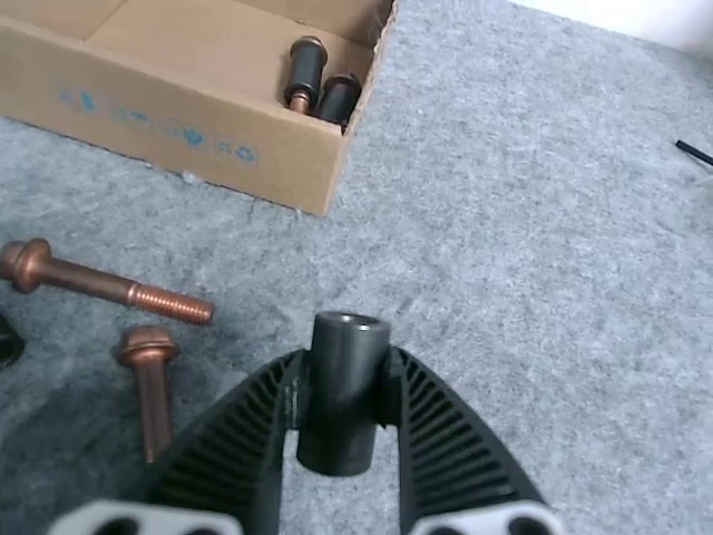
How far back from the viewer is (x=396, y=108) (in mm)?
291

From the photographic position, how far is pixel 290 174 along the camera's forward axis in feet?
0.705

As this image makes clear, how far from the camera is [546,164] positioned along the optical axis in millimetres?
291

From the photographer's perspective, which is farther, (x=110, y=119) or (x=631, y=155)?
(x=631, y=155)

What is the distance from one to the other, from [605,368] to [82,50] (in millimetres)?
247

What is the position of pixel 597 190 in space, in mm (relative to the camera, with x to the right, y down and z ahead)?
(130, -45, 288)

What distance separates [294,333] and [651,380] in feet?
0.517

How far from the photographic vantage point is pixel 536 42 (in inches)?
14.41

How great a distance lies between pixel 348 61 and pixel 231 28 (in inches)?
2.79

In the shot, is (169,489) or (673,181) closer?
(169,489)

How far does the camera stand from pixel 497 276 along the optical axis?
0.237 metres

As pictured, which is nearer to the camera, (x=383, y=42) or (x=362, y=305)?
(x=362, y=305)

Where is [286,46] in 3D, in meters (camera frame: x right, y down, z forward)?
(-0.049, -0.132, 0.299)

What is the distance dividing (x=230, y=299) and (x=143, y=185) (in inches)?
2.74

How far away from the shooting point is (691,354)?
23.6cm

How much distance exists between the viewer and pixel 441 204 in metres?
0.255

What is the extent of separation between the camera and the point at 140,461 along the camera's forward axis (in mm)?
162

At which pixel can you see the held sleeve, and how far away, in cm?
[337, 414], 12.2 cm
